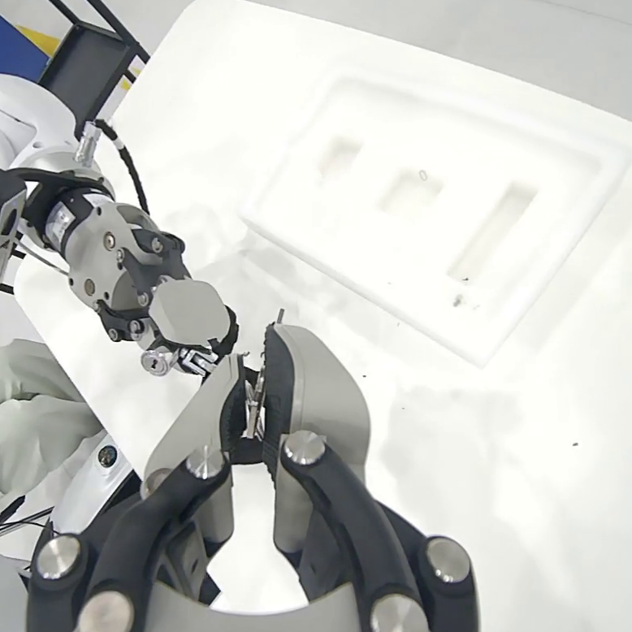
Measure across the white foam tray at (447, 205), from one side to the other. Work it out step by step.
Actual size: about 21.6 cm
Edge pixels: (367, 298), (487, 102)
Size in the image = sqrt((487 - 367)^2 + (298 - 102)^2) = 230 px
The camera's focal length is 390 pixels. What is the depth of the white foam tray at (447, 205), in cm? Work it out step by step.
Distance = focal length * actual size / size in the image = 390 * 21.6 / 230 = 36.6 cm
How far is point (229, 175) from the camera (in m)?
0.50
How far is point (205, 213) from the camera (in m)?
0.51
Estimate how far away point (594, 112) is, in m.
0.32
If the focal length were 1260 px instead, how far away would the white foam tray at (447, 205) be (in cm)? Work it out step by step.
Distance = focal length * actual size / size in the image = 1260 * 21.6 / 230 = 118.3 cm
